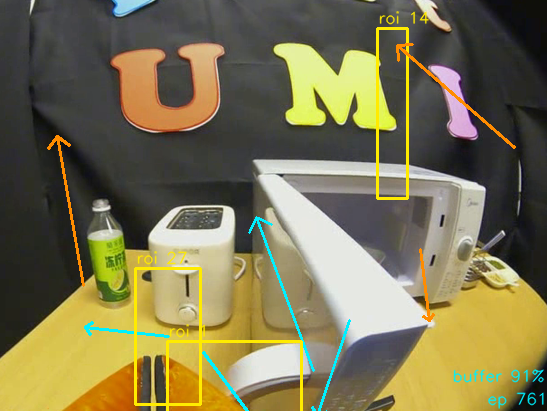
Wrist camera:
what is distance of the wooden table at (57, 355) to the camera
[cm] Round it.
Roughly 25 cm

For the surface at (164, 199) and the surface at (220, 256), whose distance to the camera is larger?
The surface at (164, 199)

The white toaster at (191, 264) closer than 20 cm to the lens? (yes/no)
No

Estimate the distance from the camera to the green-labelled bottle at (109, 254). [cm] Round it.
Roughly 37 cm

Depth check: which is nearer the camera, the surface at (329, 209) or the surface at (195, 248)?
The surface at (195, 248)

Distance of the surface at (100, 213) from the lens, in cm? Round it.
Roughly 37 cm

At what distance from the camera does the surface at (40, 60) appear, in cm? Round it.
Roughly 52 cm

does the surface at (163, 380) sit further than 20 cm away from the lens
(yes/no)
No

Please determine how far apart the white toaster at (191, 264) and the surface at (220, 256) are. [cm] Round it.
Roughly 4 cm

